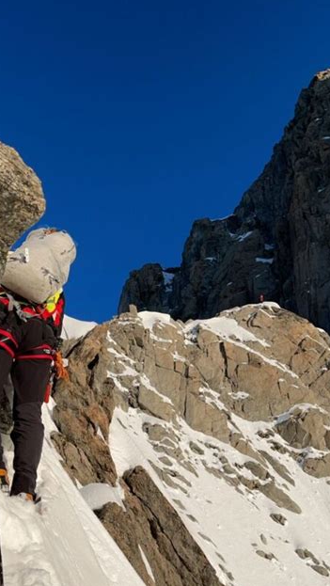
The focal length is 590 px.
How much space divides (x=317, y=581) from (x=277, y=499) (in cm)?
784

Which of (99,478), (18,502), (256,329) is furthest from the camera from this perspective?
(256,329)

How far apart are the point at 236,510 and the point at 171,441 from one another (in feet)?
22.1

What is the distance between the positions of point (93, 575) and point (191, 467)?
36.2 meters

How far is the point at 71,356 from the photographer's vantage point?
1115 inches

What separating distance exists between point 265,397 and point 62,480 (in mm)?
47055

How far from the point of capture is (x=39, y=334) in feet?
17.6

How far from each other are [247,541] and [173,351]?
19.8 m

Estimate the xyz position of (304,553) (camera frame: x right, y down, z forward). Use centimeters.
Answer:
(859, 1607, 3542)

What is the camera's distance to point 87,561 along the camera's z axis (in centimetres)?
444

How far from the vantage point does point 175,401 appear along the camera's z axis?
46.5 metres

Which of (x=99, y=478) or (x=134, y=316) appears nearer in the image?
(x=99, y=478)

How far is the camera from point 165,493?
3172cm

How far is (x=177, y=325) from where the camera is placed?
54.8 metres

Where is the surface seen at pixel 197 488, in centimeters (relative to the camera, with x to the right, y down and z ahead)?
(209, 1243, 3680)

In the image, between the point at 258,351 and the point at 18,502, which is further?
the point at 258,351

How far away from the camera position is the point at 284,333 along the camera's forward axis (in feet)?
185

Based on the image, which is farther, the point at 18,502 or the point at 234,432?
the point at 234,432

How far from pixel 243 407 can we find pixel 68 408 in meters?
34.8

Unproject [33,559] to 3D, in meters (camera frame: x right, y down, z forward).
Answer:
(-0.81, 1.63, 3.53)

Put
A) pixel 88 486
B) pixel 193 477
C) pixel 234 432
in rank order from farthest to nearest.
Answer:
pixel 234 432 → pixel 193 477 → pixel 88 486

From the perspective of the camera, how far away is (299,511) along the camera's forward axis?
40.4 meters

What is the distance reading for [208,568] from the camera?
14830mm
